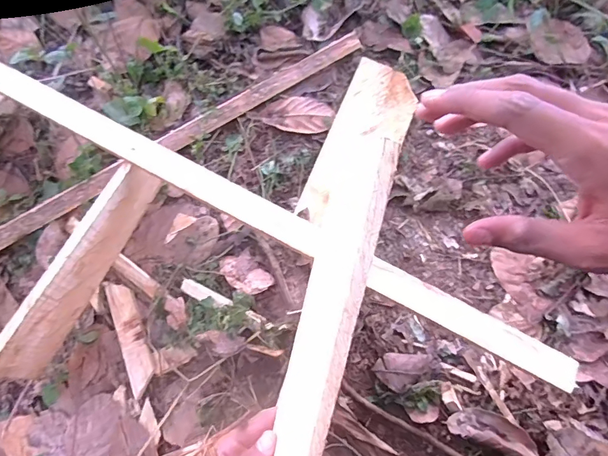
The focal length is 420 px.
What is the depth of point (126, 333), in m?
0.557
